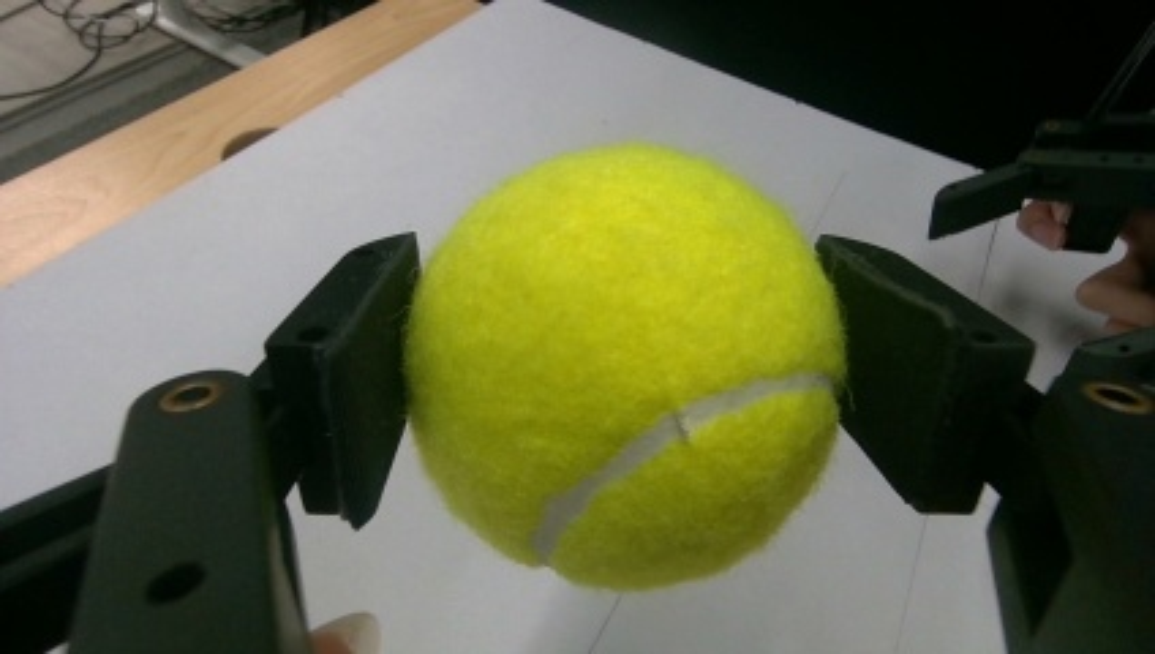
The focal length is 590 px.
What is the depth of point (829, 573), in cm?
22.3
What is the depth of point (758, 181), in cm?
36.9
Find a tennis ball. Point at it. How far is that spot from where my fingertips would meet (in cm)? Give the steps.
Where the fingertips would meet: pixel (602, 301), depth ~ 10.8 cm
Tennis ball: pixel (619, 361), depth ~ 5.8 cm
Forward = object depth - fingertip depth = 5.8 - 10.8 = -5.0 cm
Right of the fingertips ~ -0.1 cm
Down from the fingertips ~ 0.8 cm
Distance = sqrt(forward**2 + right**2 + down**2) = sqrt((-5.0)**2 + (-0.1)**2 + 0.8**2) = 5.1 cm
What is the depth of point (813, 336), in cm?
6.7
